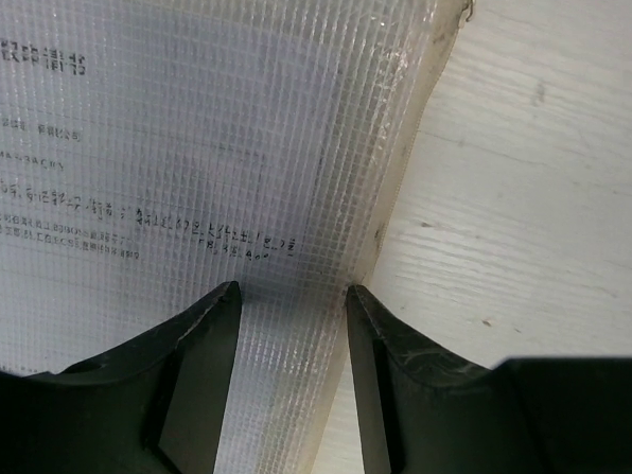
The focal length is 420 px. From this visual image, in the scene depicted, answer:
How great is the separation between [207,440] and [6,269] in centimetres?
10.5

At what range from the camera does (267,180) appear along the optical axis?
0.444 ft

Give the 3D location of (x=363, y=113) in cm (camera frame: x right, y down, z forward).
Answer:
(1.4, -3.7, 12.7)

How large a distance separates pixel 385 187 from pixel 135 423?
0.328ft

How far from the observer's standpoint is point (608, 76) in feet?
0.415

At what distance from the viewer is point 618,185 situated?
0.138 metres

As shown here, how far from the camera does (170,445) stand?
0.078m

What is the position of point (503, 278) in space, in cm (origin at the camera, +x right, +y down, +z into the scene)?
(6.8, 1.5, 15.1)

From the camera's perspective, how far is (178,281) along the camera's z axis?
0.149 m

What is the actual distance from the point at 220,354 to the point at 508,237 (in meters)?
0.104

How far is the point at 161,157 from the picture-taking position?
13.3 centimetres

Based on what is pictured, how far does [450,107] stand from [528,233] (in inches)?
2.07

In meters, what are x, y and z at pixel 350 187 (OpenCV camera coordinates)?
(0.011, -0.016, 0.135)

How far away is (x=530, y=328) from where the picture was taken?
0.522 feet

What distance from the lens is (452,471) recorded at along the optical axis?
0.172ft

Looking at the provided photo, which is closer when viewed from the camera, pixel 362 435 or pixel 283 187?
pixel 362 435

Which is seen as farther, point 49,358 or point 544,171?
point 49,358

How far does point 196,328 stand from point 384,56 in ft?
0.298

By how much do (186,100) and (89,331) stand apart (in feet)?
0.321

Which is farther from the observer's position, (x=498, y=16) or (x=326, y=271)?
(x=326, y=271)

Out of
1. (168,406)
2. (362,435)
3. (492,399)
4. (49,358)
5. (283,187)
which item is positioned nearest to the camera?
(492,399)

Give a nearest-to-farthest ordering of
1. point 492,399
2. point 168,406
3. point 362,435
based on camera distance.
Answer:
point 492,399, point 168,406, point 362,435

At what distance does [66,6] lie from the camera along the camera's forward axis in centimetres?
11.7
